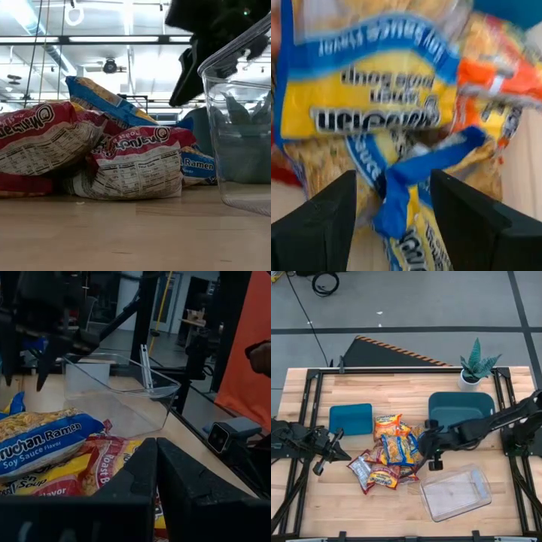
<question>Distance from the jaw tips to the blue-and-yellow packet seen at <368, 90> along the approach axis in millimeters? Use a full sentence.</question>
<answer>The gripper's remaining advance to be level with the blue-and-yellow packet seen at <368, 90> is 38 millimetres.</answer>
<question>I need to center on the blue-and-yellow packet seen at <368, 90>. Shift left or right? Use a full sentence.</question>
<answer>To grasp the blue-and-yellow packet seen at <368, 90>, the jaws have to slide left.</answer>
